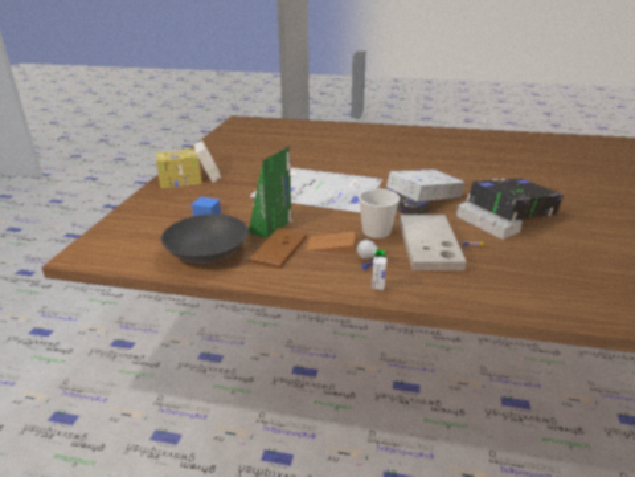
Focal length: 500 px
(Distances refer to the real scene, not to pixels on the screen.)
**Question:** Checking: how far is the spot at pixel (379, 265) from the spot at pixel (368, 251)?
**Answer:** 3.8 in

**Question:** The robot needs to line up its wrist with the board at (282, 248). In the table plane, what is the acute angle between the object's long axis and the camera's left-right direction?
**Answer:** 68°

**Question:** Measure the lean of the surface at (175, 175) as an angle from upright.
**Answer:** 0°

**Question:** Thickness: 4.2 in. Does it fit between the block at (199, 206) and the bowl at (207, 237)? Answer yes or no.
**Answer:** no

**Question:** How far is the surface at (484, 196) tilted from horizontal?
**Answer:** 78°

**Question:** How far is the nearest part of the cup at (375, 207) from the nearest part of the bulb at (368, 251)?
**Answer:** 2.4 in

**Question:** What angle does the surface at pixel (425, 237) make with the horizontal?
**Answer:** 0°

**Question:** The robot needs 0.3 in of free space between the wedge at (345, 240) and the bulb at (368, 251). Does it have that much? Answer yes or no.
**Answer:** yes

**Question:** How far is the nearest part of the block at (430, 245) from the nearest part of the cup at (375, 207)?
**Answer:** 0.9 in

